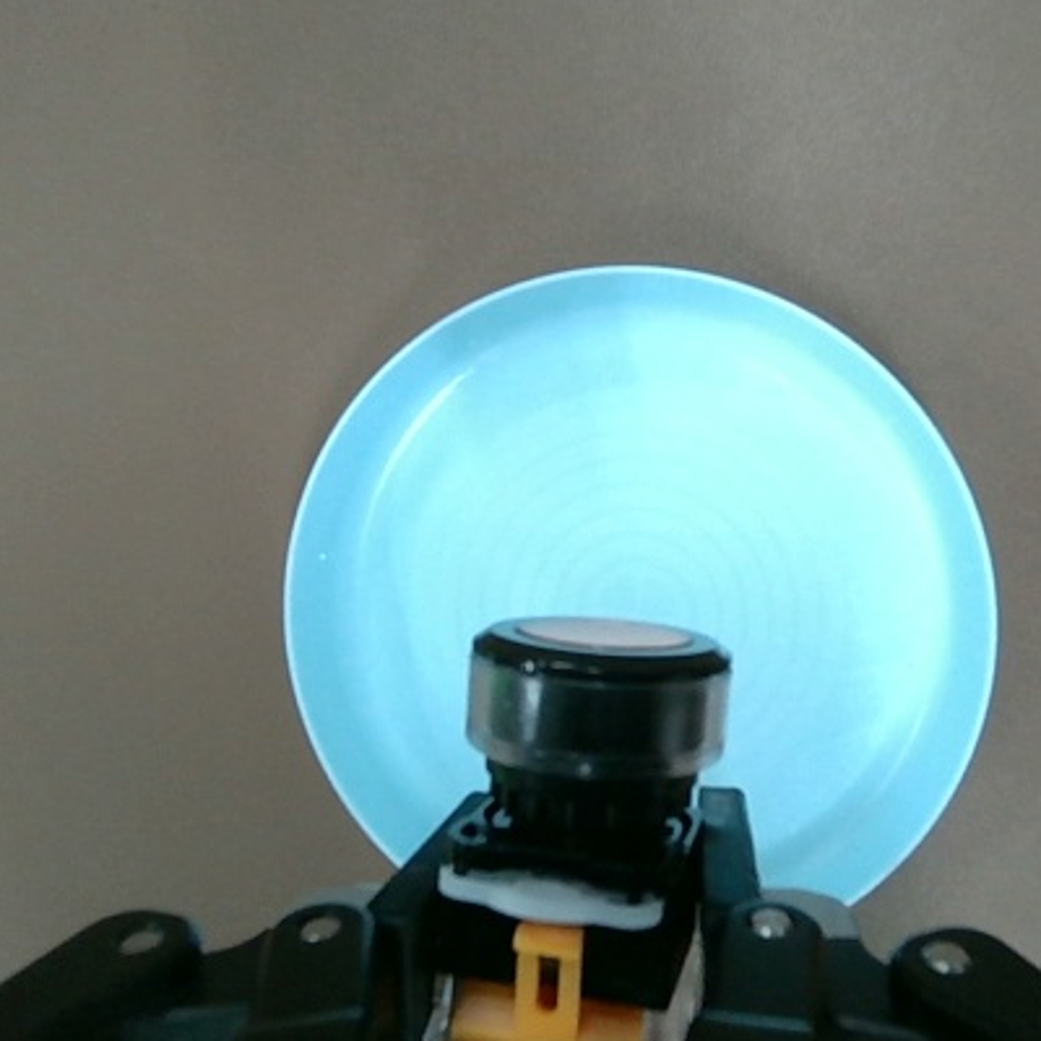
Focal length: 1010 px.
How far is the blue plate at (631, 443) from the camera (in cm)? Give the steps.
Actual size ≈ 18.2 cm
Opposite edges: (291, 543), (994, 604)
Size in pixels = √((994 - 291)² + (604 - 543)²) = 706 px
Distance from the camera = focal length · actual size / size in pixels = 1010 · 18.2 / 706 = 26.0 cm
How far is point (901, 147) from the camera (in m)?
0.26
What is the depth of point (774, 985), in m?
0.10
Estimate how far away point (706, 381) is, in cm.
26.7
